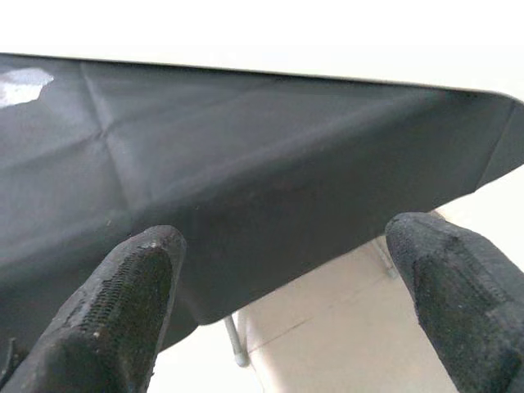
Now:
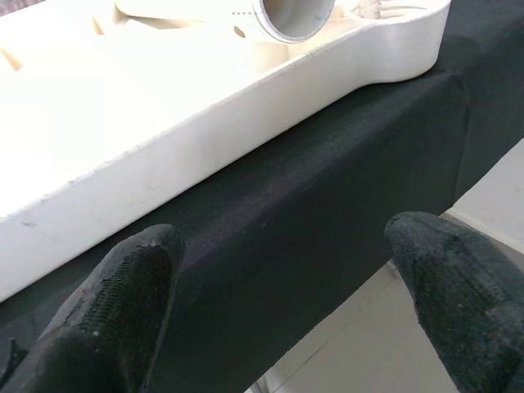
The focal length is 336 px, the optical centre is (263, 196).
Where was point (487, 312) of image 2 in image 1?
on the gripper
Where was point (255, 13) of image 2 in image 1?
out of view
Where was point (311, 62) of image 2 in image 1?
out of view
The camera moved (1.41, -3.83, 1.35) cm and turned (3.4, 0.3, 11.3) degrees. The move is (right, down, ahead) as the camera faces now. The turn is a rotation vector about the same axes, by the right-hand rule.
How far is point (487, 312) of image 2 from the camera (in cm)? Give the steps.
Match in image 1: it moves with the camera, so can't triangulate
Depth ≈ 6.1 cm
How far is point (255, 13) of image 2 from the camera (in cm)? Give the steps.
Match in image 1: out of view, so can't triangulate
Depth ≈ 15.1 cm
